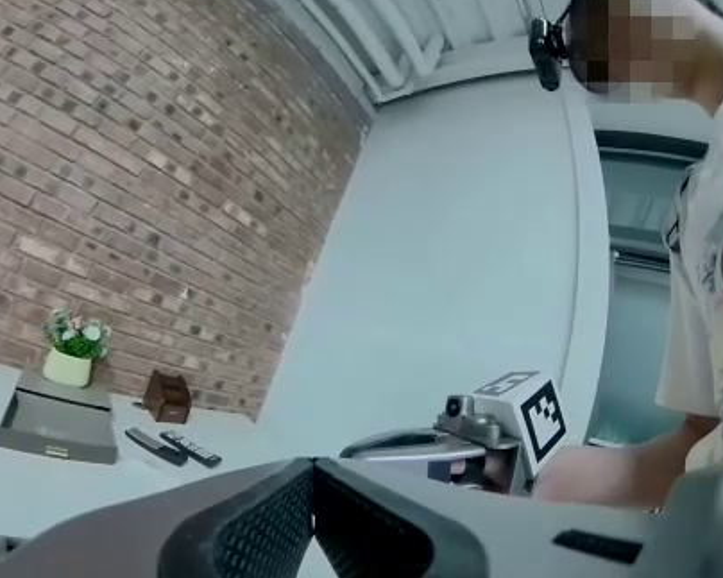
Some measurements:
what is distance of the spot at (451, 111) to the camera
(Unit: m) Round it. About 1.34m.
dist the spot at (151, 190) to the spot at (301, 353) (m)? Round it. About 0.86m.
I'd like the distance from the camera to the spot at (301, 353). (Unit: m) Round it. About 1.14m.
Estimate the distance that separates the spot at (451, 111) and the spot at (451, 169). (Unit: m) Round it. About 0.44m.
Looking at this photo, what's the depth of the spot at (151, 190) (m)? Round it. About 0.69m.
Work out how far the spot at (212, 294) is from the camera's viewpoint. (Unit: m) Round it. About 0.89m.
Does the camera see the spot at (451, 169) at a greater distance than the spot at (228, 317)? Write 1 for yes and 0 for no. 1
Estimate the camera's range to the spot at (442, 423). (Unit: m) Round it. About 0.24m.
